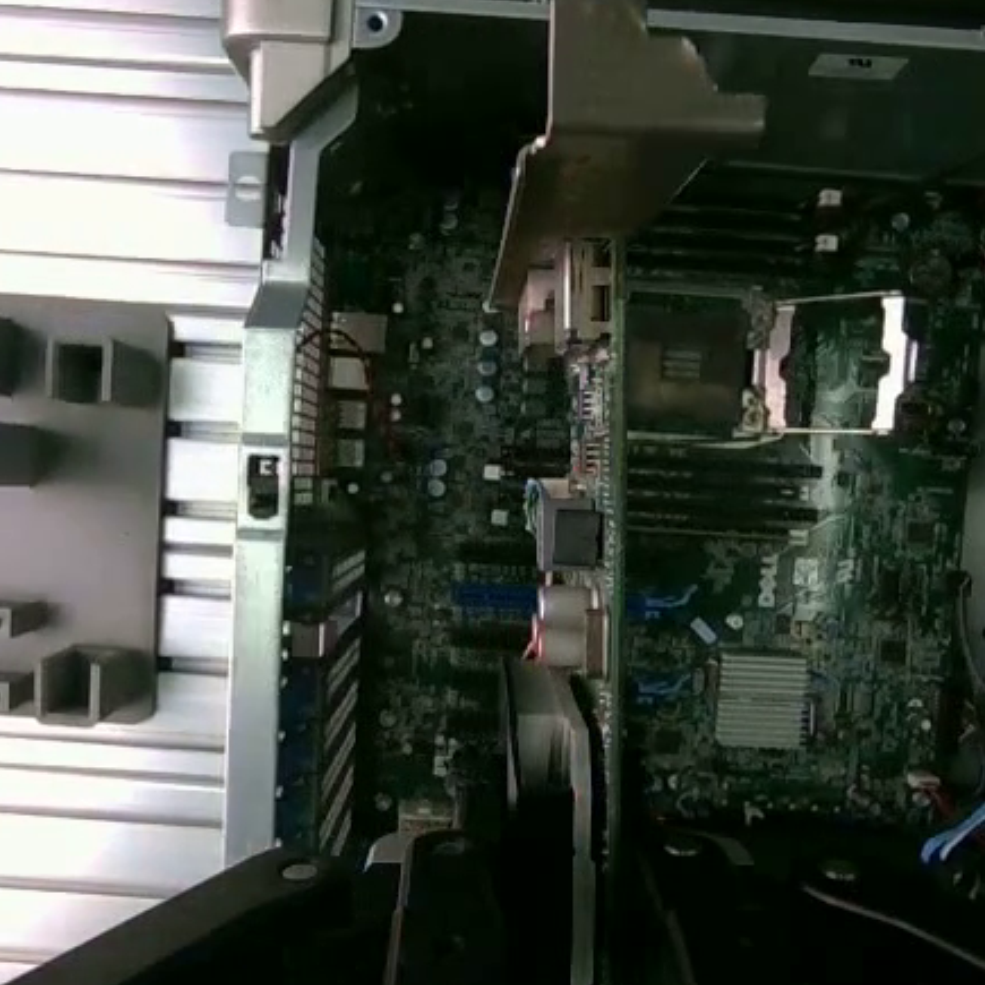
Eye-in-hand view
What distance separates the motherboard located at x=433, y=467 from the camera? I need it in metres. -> It's 0.420 m away.
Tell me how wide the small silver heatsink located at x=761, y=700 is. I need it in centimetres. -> Somewhere near 4.6 cm.
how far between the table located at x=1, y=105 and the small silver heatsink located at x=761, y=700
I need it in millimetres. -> I'd say 474 mm.
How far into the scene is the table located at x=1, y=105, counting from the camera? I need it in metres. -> The table located at x=1, y=105 sits about 0.437 m away.
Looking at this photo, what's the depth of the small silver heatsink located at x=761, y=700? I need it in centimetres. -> That's 42.6 cm.
